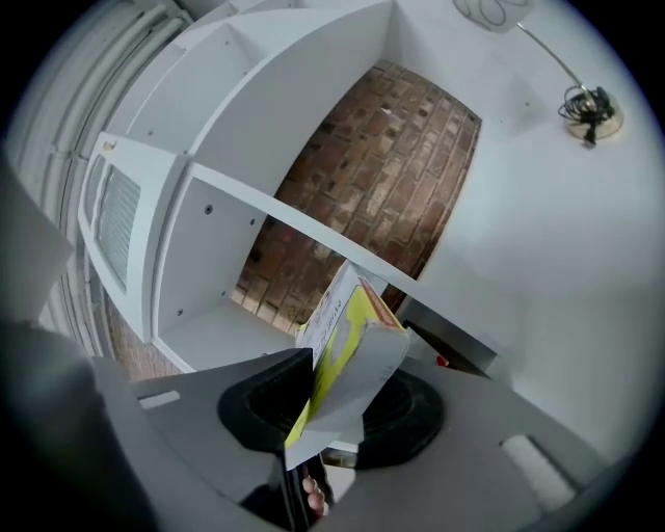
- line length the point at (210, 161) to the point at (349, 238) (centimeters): 36.1
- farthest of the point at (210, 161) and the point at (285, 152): point at (285, 152)
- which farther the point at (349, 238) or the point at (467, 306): point at (349, 238)
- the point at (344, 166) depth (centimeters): 40.6
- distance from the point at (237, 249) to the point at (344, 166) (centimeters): 36.2
